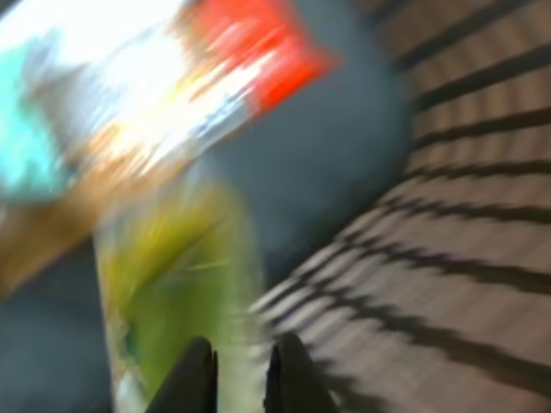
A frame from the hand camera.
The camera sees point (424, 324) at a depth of 22.4 centimetres.
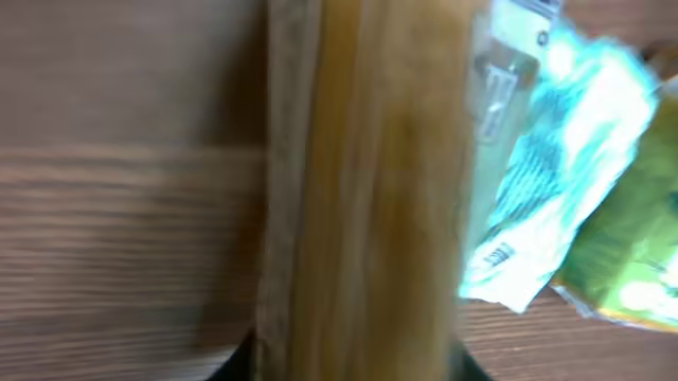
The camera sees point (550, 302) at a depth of 20.1 centimetres.
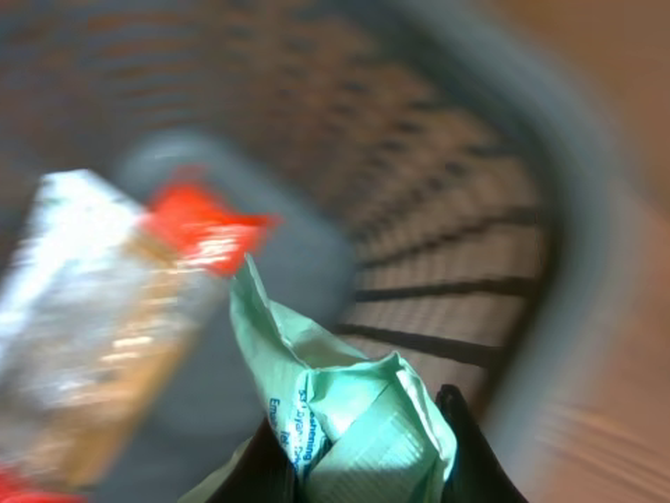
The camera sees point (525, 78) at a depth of 18.0 centimetres.
